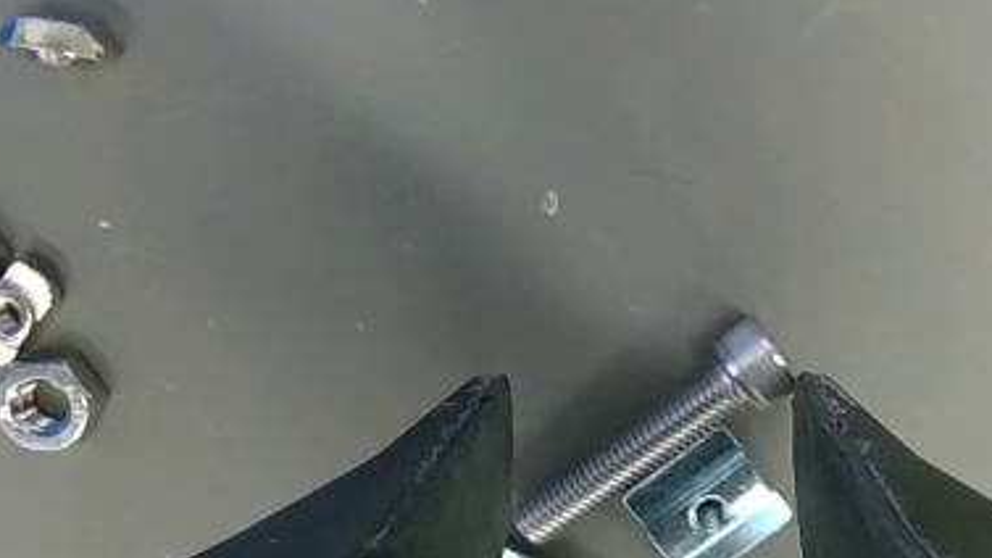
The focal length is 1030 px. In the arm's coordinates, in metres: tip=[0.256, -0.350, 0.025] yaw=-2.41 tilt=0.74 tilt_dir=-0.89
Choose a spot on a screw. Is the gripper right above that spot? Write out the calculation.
Screw: at (748, 375)
Spot straight below the gripper: (646, 385)
Error right in the picture ≈ 0.015 m
Error up in the picture ≈ 0.002 m
Picture right, in the arm's axes = (cos(yaw), sin(yaw)) = (cos(-2.41), sin(-2.41)) = (-0.744, -0.668)
Picture up, in the arm's axes = (-sin(yaw), cos(yaw)) = (0.668, -0.744)
Move = error right × picture right + error up × picture up = 0.015 × (-0.744, -0.668) + 0.002 × (0.668, -0.744) = (-0.010, -0.012) m
Target = tip + move = (0.256, -0.350) + (-0.010, -0.012) = (0.246, -0.362) m
Length of the move = √((-0.010)² + (-0.012)²) = 0.016 m
Lined up (within 0.02 m)? 0.016 < 0.02, so yes
